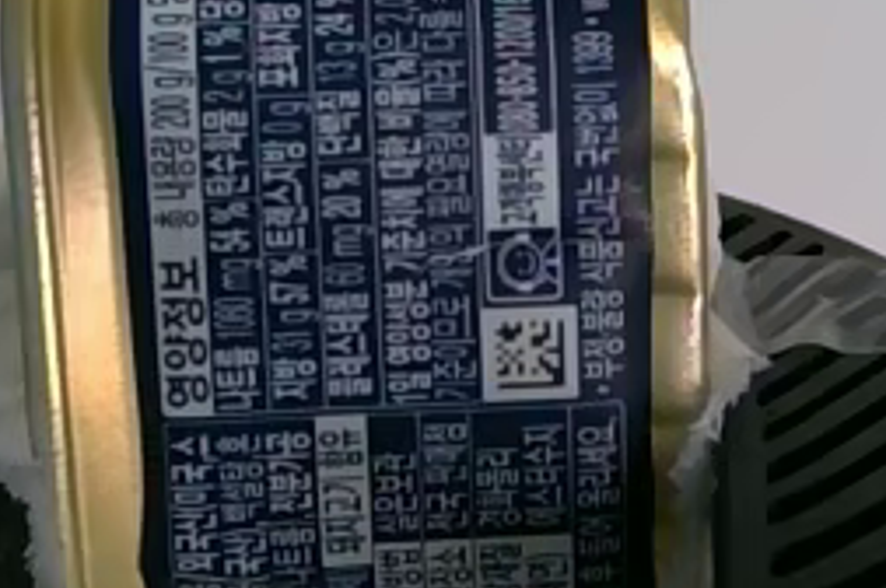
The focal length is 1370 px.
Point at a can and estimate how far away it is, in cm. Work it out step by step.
Position in the image: (358, 145)
Edge pixels: (39, 455), (698, 404)
Size in the image = √((698 - 39)² + (455 - 404)²) = 661 px
Real size ≈ 4.7 cm
Depth = focal length × real size / size in the image = 1370 × 4.7 / 661 = 9.7 cm
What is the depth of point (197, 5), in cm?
9.5
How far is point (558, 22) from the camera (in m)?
0.097
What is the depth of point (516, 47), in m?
0.097
